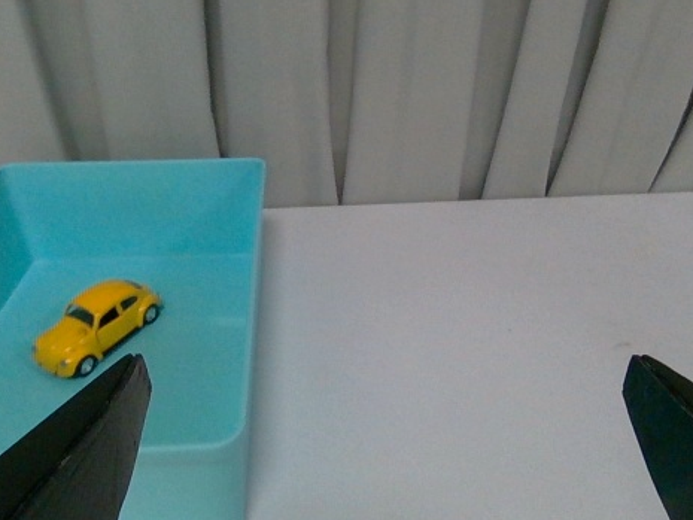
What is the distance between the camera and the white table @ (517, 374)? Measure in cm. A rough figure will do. 46 cm
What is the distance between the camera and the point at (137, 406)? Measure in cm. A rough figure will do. 10 cm
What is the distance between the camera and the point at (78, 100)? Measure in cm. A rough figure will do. 57 cm
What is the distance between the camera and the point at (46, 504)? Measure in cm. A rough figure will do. 7 cm
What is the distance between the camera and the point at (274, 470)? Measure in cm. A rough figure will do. 38 cm
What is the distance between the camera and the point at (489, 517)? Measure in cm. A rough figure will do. 36 cm
